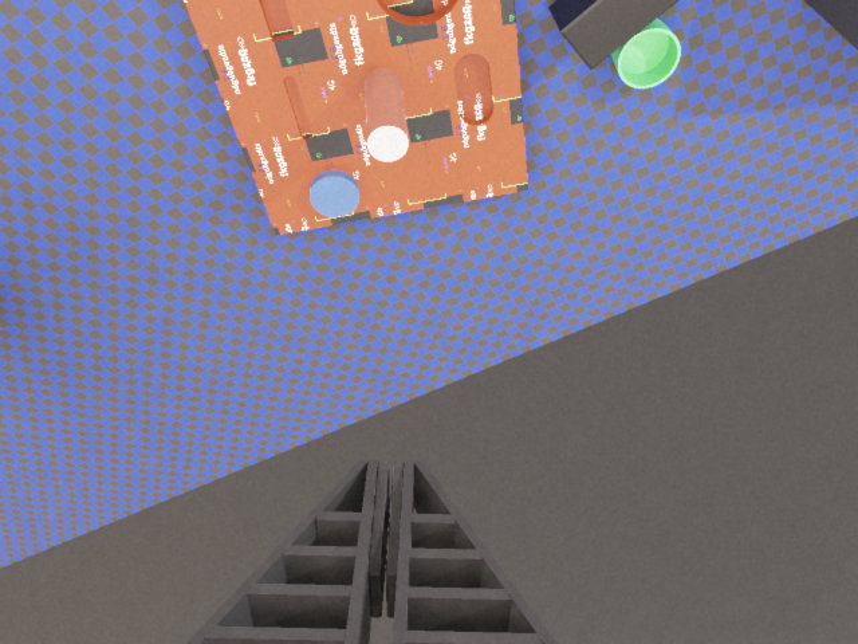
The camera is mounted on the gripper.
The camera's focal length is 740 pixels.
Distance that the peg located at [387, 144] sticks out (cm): 6.4cm
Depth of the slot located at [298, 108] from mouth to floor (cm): 0.3cm
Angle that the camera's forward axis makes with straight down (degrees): 45°
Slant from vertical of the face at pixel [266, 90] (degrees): 90°
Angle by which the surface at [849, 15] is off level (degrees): 90°
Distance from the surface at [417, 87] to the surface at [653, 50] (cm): 14.1cm
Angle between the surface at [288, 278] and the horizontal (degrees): 0°
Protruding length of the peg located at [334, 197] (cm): 0.7cm
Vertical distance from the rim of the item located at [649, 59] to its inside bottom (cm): 1.4cm
